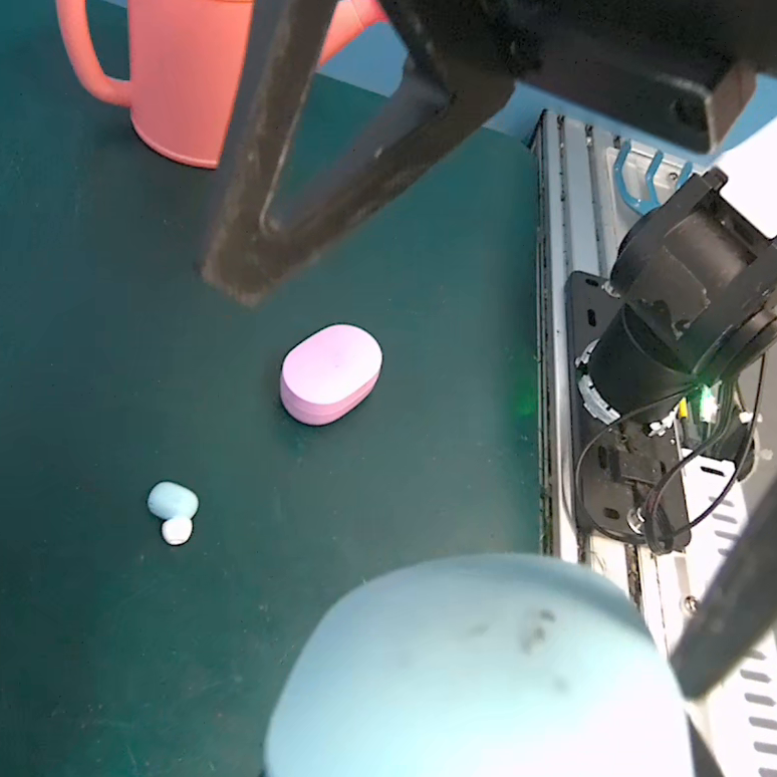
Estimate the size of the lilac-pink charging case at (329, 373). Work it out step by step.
Actual span ~ 5.8 cm
Opposite edges: (285, 407), (375, 339)
Apparent span = sqrt((375 - 285)**2 + (407 - 339)**2) = 113 px
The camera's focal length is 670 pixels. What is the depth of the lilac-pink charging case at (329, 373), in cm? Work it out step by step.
Distance from the camera = focal length * actual span / apparent span = 670 * 5.8 / 113 = 34.4 cm
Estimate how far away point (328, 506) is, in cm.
33.7
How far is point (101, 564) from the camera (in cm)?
28.7
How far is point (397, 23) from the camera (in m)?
0.120
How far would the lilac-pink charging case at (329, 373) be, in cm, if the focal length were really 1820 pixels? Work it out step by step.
Distance from the camera = focal length * actual span / apparent span = 1820 * 5.8 / 113 = 93.4 cm
